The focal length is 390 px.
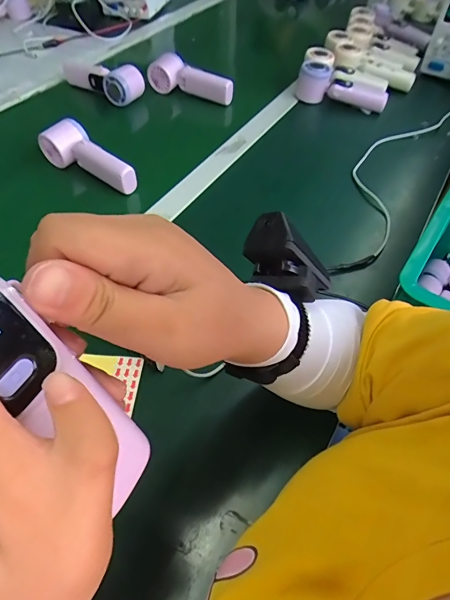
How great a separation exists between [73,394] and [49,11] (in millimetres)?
1229

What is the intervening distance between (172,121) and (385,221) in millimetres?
503

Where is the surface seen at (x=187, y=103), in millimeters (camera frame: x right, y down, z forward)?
(-75, -395, 787)

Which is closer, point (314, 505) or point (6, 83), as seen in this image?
point (314, 505)

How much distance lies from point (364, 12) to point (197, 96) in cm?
51.8

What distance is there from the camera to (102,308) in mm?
139

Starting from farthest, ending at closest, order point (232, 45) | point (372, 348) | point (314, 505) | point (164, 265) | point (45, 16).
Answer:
point (232, 45)
point (45, 16)
point (372, 348)
point (314, 505)
point (164, 265)

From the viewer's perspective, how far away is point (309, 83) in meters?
0.738

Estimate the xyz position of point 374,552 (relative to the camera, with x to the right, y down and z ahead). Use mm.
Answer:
(74, 126, 195)

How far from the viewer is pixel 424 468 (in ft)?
0.669

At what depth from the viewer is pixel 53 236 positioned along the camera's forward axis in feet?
0.443

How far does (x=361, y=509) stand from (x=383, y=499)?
0.53 inches

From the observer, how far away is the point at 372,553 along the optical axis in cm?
19.5

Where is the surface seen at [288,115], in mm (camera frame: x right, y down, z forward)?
(121, -351, 744)

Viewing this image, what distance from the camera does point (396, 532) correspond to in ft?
0.634

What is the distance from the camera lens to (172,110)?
80.2 centimetres

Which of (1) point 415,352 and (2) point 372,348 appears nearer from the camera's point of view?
(1) point 415,352

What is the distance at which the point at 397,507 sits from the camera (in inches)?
7.84

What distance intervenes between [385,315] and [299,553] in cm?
17.3

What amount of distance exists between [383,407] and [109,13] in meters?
1.186

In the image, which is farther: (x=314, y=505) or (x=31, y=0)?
(x=31, y=0)

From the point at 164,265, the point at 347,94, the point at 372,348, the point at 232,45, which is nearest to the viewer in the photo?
the point at 164,265

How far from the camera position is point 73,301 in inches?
5.28
